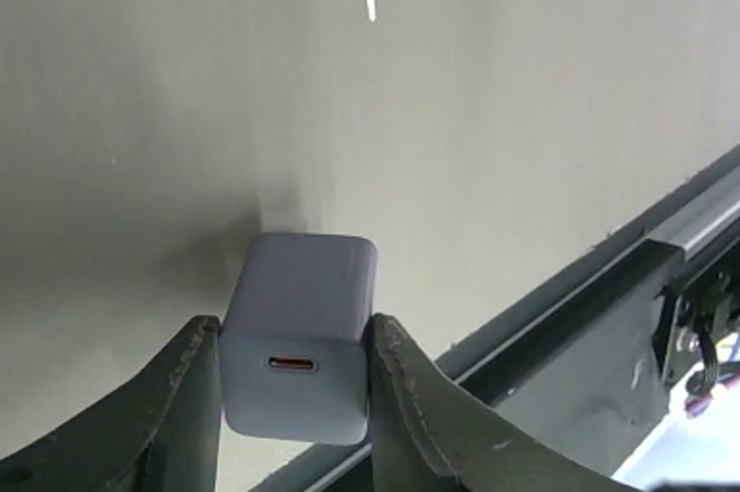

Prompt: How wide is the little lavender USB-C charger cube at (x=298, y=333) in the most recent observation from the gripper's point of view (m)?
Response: 0.026 m, roughly.

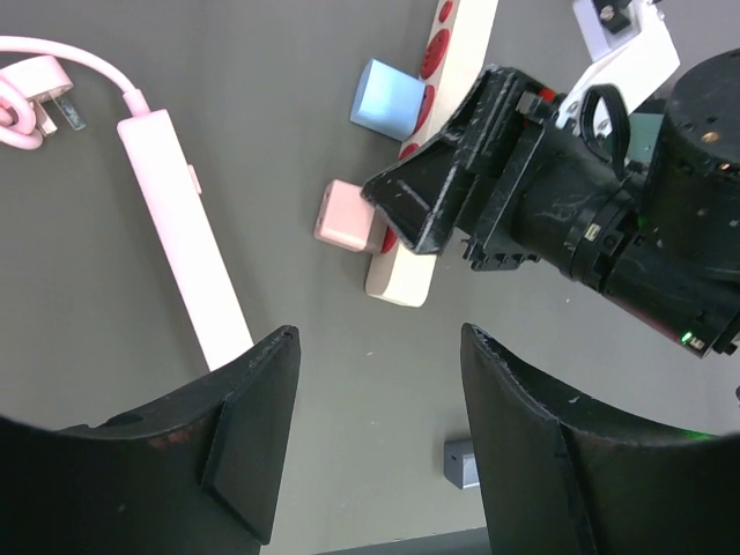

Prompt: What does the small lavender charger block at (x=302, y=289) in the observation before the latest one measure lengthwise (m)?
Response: 0.042 m.

